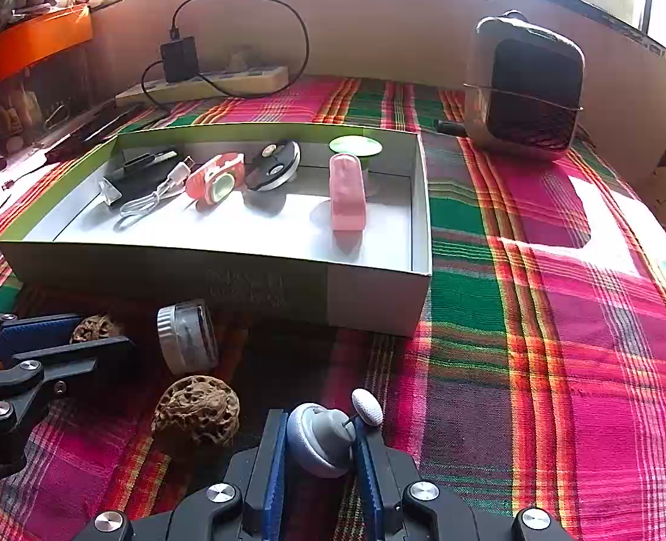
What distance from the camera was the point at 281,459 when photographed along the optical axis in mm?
88

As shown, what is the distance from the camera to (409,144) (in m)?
0.241

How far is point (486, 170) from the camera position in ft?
0.938

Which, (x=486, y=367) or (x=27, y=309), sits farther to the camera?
(x=27, y=309)

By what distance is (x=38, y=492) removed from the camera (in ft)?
0.297

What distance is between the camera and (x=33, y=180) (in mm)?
306

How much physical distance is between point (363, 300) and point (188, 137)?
207mm

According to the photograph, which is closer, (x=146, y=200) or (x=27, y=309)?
(x=27, y=309)

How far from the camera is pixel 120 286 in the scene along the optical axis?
16.3 cm

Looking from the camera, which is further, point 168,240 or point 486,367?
point 168,240

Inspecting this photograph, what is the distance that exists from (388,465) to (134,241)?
0.195 metres

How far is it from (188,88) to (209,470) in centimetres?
49.6

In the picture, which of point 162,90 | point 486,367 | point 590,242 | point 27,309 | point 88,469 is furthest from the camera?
point 162,90

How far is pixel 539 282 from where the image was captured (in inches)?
7.28

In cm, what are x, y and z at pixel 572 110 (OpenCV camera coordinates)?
(22.5, -16.1, 27.3)

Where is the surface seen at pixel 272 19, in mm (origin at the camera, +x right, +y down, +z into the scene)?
(-86, -399, 476)

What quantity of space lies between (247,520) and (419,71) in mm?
591

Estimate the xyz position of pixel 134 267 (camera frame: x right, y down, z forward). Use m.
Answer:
(-0.090, -0.004, 0.151)

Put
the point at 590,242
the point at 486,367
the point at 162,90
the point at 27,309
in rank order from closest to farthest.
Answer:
the point at 486,367 → the point at 27,309 → the point at 590,242 → the point at 162,90

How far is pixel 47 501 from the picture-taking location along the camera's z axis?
0.292ft

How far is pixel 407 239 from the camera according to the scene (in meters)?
0.204

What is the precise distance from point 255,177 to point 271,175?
0.015 m

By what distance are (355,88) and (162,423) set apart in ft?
1.602
